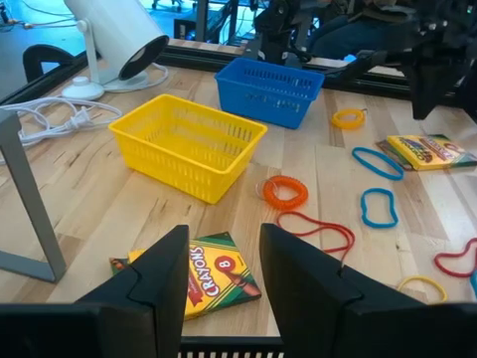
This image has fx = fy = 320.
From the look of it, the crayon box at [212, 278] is 268mm from the camera.
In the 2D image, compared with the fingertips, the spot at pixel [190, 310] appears lower.
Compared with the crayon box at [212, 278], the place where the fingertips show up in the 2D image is higher.
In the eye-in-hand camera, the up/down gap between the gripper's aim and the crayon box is 112mm down.
